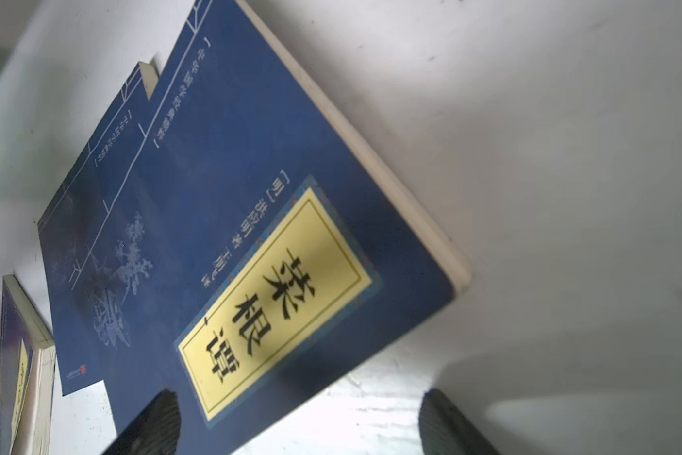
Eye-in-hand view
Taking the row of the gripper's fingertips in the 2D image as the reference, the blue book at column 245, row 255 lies above it.
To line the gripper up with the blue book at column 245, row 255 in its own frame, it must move 0.028 m up.
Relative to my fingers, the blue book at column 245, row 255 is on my left.
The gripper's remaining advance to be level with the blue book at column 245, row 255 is 0.032 m.
